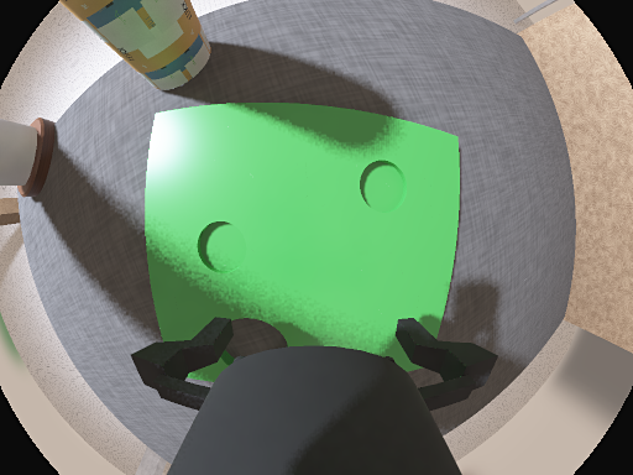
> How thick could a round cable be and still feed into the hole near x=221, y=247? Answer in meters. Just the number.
0.03
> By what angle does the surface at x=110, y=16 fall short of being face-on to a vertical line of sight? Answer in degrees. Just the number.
90
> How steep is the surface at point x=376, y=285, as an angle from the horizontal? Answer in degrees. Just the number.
0
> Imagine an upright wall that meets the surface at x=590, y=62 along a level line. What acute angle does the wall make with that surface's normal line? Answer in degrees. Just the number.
90
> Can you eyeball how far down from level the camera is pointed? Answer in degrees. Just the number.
79
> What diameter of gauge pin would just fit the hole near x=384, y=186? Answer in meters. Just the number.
0.03
